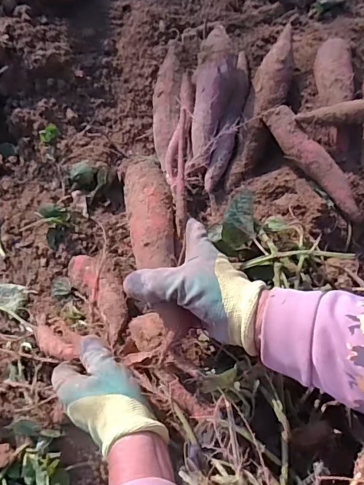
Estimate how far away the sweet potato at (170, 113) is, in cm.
67.1
